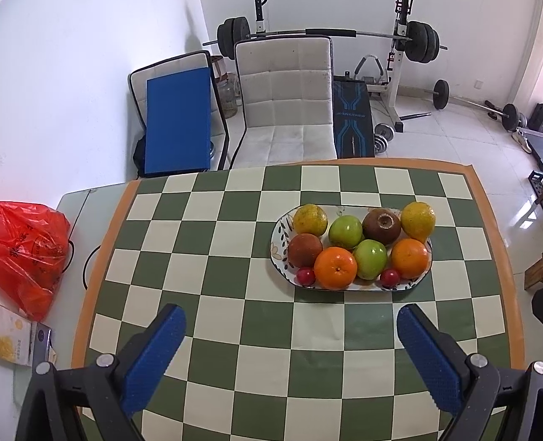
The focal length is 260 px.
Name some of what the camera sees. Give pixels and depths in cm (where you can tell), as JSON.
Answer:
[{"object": "brownish-red apple", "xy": [381, 226], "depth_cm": 38.6}, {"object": "red plastic bag", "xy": [20, 247]}, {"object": "yellowish citrus", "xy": [311, 219], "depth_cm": 41.0}, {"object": "oval plate", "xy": [281, 235], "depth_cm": 44.9}, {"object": "desk", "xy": [245, 347], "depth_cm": 36.8}]

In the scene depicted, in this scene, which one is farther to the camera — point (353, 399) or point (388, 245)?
point (388, 245)

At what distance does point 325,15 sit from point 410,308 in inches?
86.32

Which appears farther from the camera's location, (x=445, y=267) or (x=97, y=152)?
(x=97, y=152)

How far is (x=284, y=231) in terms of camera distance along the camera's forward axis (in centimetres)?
45.5

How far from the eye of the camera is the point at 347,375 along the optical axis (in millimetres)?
322

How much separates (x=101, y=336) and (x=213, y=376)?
256 millimetres

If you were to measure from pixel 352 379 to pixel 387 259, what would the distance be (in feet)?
0.65

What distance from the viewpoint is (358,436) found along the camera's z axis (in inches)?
10.35

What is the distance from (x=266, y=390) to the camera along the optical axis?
1.069 ft

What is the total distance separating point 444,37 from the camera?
56.06 inches

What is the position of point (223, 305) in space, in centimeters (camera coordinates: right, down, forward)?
(-8.3, 14.2, 41.2)

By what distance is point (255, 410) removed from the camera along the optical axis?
309 mm

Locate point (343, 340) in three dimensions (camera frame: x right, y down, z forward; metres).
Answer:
(0.108, 0.184, 0.354)

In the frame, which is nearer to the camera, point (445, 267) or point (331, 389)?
point (331, 389)

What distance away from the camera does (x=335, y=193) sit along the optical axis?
0.51m

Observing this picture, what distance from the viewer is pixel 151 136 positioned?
99.6 centimetres

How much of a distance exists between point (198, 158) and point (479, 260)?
100.3cm
